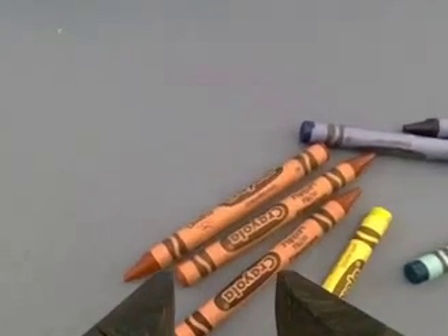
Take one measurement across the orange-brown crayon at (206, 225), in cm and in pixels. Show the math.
Actual size: about 9.2 cm
Opposite edges: (124, 279), (326, 148)
Size in the image = sqrt((326 - 124)^2 + (279 - 148)^2) = 241 px
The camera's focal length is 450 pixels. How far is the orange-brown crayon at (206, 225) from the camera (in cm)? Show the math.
Depth = focal length * actual size / size in the image = 450 * 9.2 / 241 = 17.2 cm
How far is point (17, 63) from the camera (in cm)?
18.6
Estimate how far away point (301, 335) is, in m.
0.089
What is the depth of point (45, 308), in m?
0.161
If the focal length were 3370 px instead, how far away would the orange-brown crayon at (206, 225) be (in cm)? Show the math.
Depth = focal length * actual size / size in the image = 3370 * 9.2 / 241 = 128.6 cm
